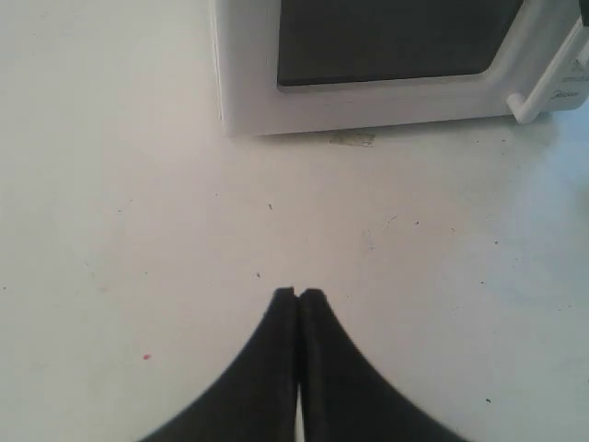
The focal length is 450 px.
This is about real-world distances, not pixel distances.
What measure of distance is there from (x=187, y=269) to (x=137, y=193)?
0.102 m

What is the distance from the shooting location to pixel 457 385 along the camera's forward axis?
355 millimetres

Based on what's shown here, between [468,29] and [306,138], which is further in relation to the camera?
[306,138]

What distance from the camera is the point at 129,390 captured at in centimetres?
33.5

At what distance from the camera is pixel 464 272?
422 mm

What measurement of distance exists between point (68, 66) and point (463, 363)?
1.779ft

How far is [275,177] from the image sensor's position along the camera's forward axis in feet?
1.571

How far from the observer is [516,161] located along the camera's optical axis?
1.713 ft

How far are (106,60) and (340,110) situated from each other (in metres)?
0.312

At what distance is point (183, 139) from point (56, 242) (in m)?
0.166

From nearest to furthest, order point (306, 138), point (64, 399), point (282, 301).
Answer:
1. point (282, 301)
2. point (64, 399)
3. point (306, 138)

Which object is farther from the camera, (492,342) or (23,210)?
(23,210)

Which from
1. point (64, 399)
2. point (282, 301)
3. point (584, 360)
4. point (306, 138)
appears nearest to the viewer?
point (282, 301)

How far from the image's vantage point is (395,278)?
1.352 ft

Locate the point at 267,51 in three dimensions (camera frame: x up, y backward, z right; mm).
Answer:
(130, -395, -22)

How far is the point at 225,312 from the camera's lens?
380 mm

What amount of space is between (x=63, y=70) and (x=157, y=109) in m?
0.136

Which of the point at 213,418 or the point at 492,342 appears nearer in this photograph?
the point at 213,418

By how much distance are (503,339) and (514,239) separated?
11.1 cm

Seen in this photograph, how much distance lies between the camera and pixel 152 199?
1.470 ft

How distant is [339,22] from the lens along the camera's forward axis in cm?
38.6

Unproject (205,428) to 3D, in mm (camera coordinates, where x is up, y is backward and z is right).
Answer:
(-30, -61, -12)

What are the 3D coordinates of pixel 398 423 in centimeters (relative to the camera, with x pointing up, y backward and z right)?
(-3.1, -6.3, 1.5)
